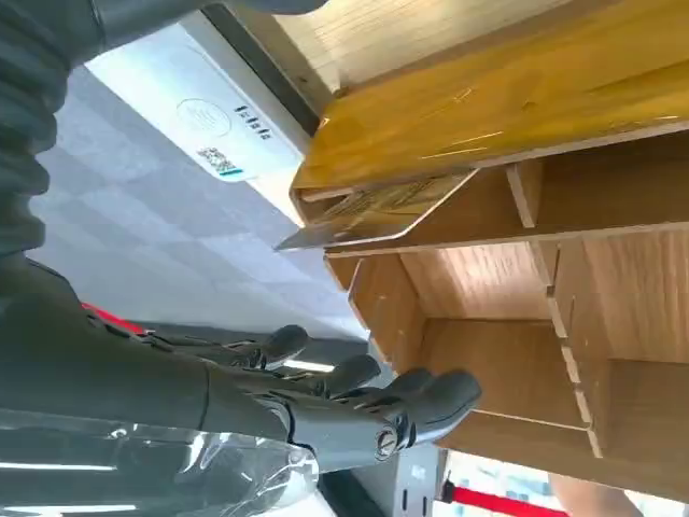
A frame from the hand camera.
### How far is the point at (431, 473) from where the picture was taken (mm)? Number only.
1304

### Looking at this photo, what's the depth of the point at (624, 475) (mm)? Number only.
203

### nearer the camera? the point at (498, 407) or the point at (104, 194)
point at (498, 407)

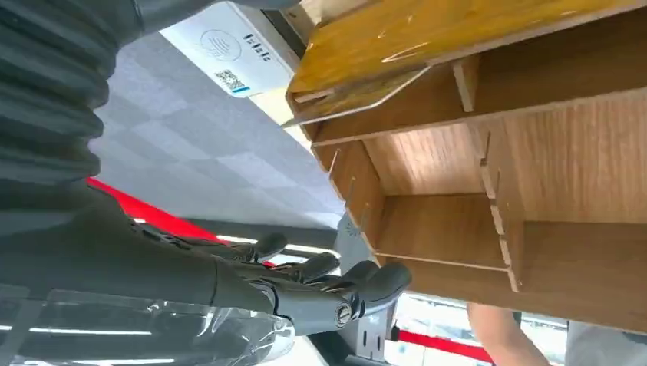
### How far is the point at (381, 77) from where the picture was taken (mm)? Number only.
160

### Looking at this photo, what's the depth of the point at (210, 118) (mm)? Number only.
2090

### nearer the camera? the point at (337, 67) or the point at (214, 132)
point at (337, 67)

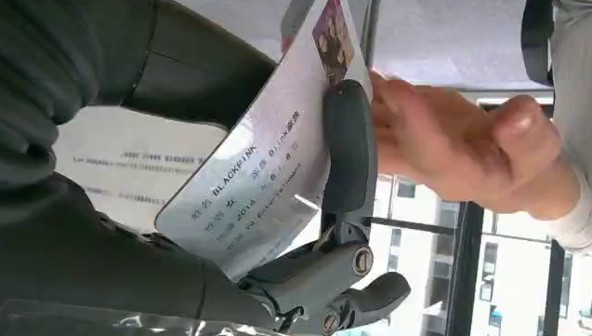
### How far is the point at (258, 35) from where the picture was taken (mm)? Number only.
2753

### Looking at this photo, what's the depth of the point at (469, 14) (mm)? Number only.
2031

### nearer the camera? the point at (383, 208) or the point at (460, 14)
point at (460, 14)

